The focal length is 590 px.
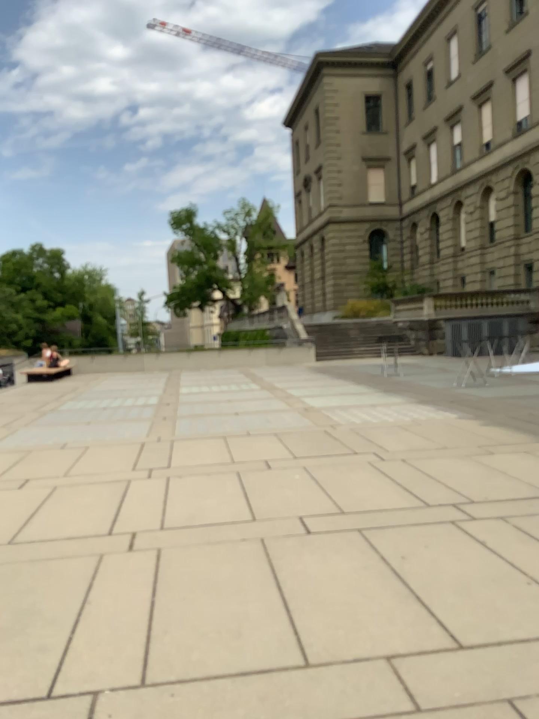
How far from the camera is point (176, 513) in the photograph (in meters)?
4.96

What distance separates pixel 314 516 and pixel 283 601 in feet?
4.55

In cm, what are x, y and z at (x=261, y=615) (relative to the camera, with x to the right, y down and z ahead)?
(-5, 138, 318)

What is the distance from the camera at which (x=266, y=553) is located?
4.03 meters

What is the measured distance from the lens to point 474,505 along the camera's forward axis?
4742 millimetres

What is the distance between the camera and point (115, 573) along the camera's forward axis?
3834 millimetres

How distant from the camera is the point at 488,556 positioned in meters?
3.81

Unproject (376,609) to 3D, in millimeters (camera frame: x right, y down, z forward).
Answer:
(568, 1355, 3195)

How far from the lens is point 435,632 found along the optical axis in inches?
116

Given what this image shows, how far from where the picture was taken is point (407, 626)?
9.88 ft

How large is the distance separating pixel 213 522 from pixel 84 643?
1815 millimetres

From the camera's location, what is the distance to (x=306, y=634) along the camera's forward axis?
9.75 ft

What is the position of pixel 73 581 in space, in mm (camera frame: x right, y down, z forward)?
(-1238, 1402, 3721)

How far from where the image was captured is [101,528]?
474cm
